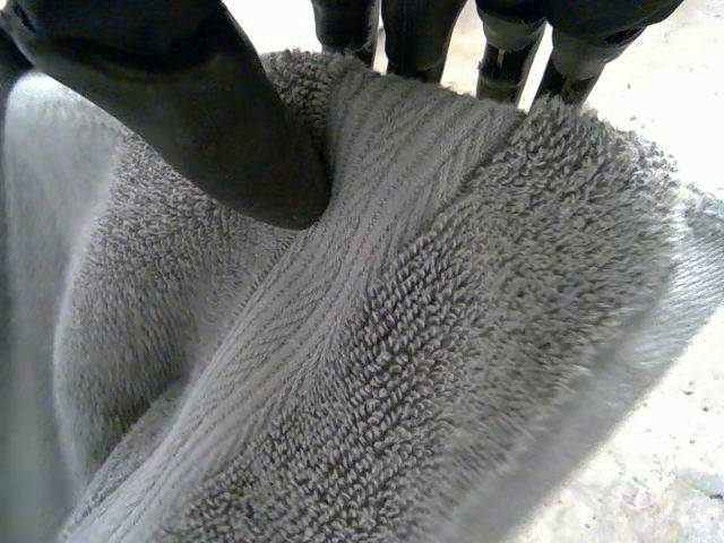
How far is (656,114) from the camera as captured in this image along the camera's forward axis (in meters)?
0.676

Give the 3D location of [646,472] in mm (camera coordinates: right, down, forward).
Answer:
(297, 210, 454)

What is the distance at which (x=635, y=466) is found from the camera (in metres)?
0.459

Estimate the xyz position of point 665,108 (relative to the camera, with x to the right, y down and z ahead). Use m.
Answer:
(0.471, -0.245, 0.675)

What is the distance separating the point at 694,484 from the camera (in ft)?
1.430

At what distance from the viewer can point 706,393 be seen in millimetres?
472

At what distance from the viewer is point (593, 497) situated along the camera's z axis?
458 millimetres

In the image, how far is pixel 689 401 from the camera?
473 millimetres

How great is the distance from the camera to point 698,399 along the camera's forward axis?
18.55 inches

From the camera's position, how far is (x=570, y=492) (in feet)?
1.526

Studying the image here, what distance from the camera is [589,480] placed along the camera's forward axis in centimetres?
46.6
